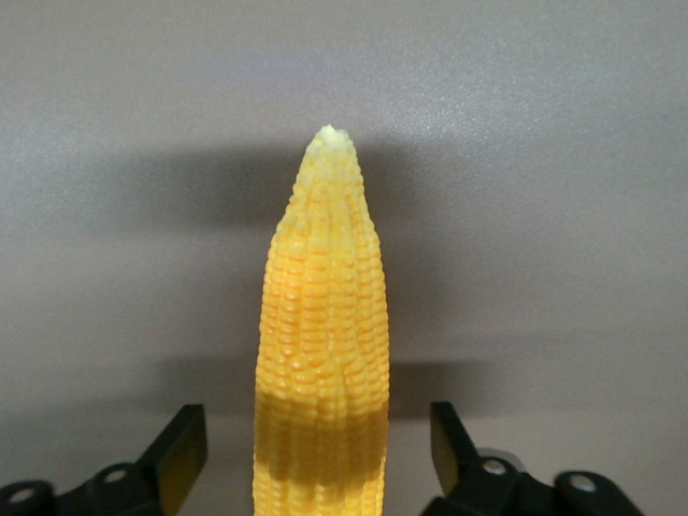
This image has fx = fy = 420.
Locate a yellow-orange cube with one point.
No yellow-orange cube in view

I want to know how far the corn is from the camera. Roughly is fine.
5 inches

